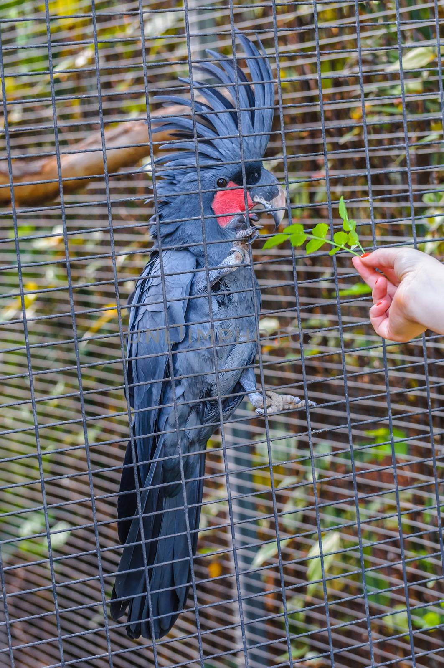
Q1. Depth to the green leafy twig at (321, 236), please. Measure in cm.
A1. 85.3 cm

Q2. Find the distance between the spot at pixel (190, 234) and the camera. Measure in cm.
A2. 107.2 cm

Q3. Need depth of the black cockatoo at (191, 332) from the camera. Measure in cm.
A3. 105.8 cm

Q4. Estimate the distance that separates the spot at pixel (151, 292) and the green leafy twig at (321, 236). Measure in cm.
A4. 25.9 cm

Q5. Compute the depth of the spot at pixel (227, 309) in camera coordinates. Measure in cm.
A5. 106.9 cm

